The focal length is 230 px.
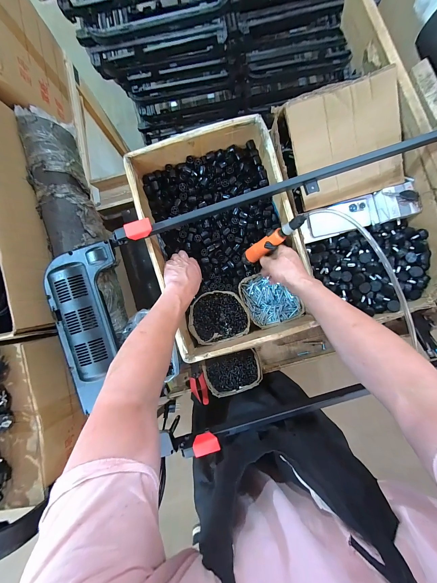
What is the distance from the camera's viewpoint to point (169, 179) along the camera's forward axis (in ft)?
2.033

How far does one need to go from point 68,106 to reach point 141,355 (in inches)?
33.29

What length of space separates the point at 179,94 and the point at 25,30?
60.0 cm

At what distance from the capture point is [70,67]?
74.9 centimetres

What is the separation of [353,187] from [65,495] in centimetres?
77.4

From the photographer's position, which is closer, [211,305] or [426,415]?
[426,415]

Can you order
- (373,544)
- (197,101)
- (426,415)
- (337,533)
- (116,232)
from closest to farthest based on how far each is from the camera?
1. (373,544)
2. (337,533)
3. (426,415)
4. (116,232)
5. (197,101)

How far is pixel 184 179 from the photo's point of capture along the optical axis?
0.615 meters

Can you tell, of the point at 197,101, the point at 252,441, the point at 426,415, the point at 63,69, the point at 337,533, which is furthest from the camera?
the point at 197,101

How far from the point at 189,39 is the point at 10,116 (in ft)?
2.286

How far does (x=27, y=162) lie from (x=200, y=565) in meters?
0.795

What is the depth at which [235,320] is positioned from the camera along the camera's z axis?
0.645 meters

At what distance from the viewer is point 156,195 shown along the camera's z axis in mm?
619

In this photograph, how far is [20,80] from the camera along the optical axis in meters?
0.529

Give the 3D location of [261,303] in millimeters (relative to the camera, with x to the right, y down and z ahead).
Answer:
(122, 35, 654)

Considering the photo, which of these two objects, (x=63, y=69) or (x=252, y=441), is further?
(x=63, y=69)

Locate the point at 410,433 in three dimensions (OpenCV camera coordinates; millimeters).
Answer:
(252, 186, 300)

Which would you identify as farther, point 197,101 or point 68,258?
point 197,101

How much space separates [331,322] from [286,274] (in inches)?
5.06

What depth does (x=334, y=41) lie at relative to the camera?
2.920ft

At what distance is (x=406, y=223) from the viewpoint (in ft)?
2.063

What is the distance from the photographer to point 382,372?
33.6 centimetres

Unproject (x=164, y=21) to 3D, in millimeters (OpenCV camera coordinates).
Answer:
(-176, -883, 751)
